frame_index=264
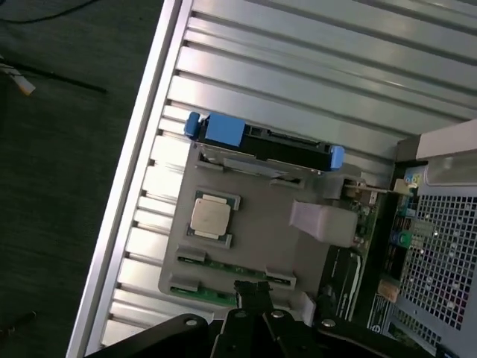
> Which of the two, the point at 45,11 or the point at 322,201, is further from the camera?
The point at 45,11
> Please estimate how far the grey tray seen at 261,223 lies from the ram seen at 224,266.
0.069 meters
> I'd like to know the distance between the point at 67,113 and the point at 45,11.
0.451 meters
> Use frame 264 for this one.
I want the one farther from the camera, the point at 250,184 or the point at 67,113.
The point at 67,113
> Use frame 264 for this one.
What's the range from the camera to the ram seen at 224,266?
0.346 meters
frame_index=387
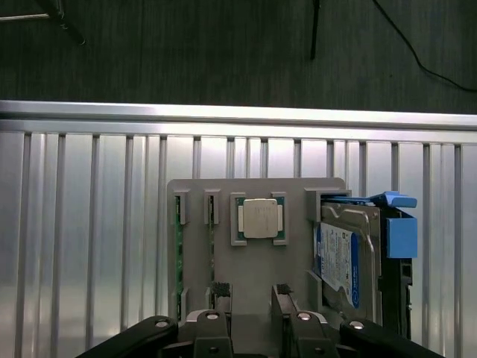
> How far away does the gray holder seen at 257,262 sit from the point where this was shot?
0.336 meters
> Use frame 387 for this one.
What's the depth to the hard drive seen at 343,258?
0.251 meters
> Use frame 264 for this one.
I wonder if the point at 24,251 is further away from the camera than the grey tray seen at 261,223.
Yes
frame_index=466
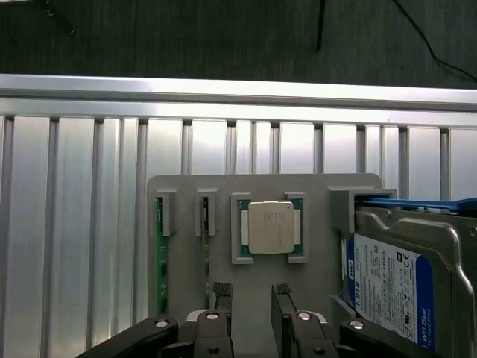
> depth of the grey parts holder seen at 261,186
0.257 meters
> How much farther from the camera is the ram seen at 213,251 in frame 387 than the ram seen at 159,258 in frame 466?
0.099 meters
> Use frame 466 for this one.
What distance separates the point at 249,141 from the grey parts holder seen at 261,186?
0.043 meters
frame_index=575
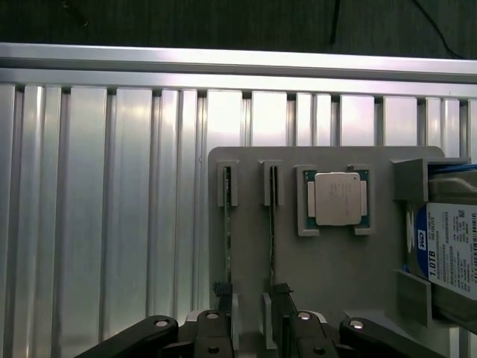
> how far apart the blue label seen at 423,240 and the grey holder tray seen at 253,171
0.143 meters
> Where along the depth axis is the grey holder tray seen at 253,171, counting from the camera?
0.250 meters
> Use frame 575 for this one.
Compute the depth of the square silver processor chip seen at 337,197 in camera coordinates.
0.238 meters
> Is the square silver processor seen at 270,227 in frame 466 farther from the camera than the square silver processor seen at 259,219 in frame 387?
No
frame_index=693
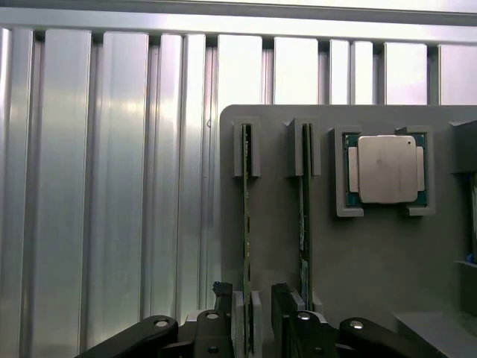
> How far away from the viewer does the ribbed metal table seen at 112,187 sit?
0.199 meters
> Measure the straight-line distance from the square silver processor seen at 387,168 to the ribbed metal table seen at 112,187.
0.180 meters
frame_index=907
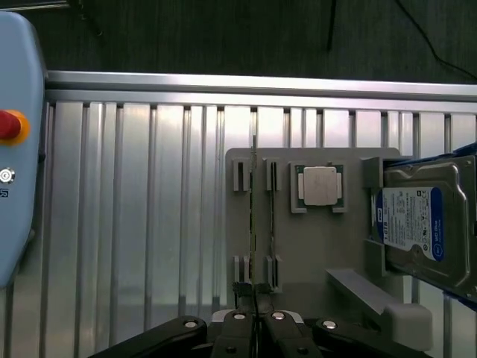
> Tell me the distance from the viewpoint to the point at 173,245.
0.343 meters
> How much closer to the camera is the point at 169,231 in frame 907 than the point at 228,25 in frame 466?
0.784 meters
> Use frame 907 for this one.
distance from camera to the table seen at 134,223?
0.341 meters
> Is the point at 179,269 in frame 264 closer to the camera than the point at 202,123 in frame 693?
No
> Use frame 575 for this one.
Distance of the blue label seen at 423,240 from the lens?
0.225 meters
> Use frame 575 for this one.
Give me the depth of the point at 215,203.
0.250 meters
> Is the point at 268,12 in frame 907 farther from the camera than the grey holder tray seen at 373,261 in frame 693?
Yes
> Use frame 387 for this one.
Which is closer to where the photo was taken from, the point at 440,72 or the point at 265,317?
The point at 265,317
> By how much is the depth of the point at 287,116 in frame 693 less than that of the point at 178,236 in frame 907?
0.146 meters
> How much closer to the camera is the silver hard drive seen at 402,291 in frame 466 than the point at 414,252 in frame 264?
0.145 meters
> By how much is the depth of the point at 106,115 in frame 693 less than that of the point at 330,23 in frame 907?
0.950 meters
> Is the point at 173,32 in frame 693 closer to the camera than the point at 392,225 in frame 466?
No
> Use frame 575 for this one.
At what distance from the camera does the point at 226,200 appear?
0.224 meters
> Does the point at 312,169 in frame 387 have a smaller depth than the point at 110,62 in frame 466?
Yes
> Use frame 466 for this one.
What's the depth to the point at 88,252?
0.259 meters
